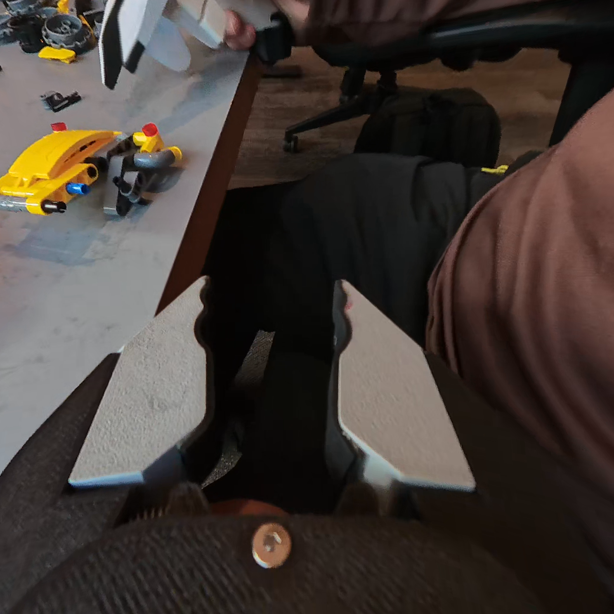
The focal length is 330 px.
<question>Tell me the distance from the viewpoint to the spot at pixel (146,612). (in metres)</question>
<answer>Maybe 0.041 m.</answer>
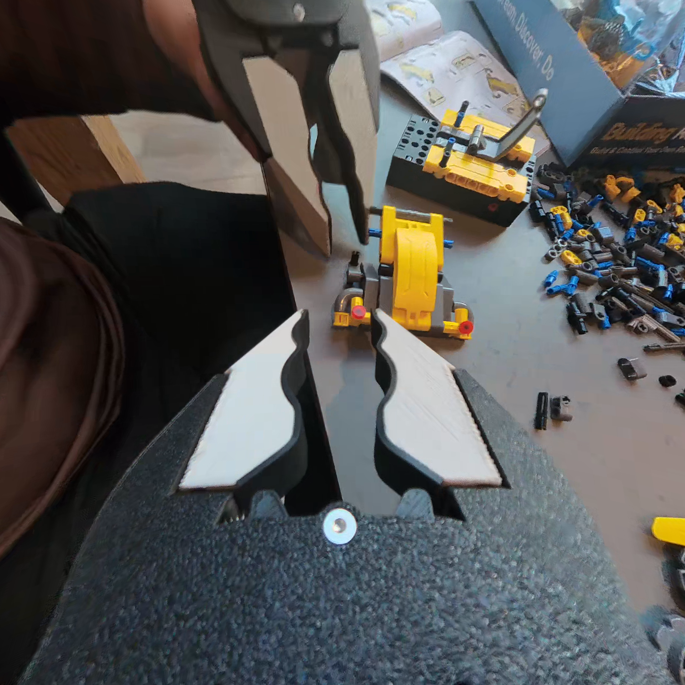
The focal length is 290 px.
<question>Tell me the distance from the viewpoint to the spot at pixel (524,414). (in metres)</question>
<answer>Maybe 0.174 m.</answer>
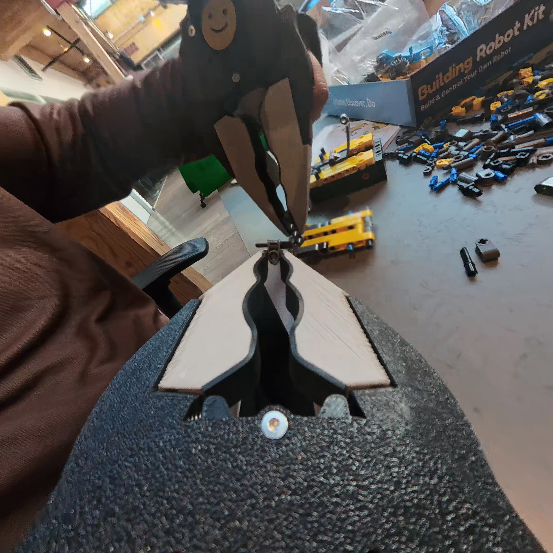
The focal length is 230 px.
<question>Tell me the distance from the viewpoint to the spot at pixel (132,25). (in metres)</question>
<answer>Maybe 4.806 m.</answer>
